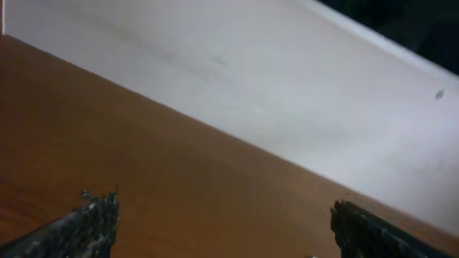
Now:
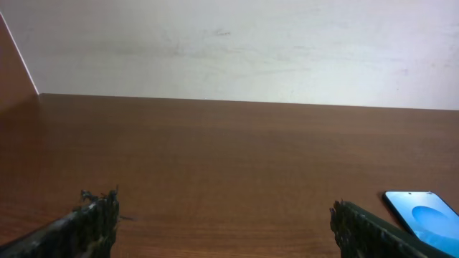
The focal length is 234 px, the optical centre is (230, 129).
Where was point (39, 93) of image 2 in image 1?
[4, 33]
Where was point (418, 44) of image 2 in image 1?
[371, 139]
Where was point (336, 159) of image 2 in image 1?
[279, 213]
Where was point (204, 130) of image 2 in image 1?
[170, 142]
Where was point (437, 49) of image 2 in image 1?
[382, 148]
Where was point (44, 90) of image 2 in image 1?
[13, 34]
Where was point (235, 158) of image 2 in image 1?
[192, 182]
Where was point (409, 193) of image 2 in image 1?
out of view
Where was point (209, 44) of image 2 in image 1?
[205, 66]
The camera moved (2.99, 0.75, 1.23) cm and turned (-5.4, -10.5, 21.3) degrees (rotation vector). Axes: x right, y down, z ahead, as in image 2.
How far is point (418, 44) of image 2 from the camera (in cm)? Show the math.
Same point in image 1: (371, 139)
Lens distortion: small
Corrected for the turn = (371, 139) rotated by (5.4, 10.5, -21.3) degrees = (427, 48)
Disparity in x = 427 - 418 = 9 px, too small to triangulate
Estimated depth ≈ 53.3 cm
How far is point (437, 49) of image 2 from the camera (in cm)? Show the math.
Same point in image 1: (382, 148)
Lens distortion: small
Corrected for the turn = (382, 148) rotated by (5.4, 10.5, -21.3) degrees = (444, 53)
Disparity in x = 444 - 437 = 7 px, too small to triangulate
Estimated depth ≈ 53.6 cm
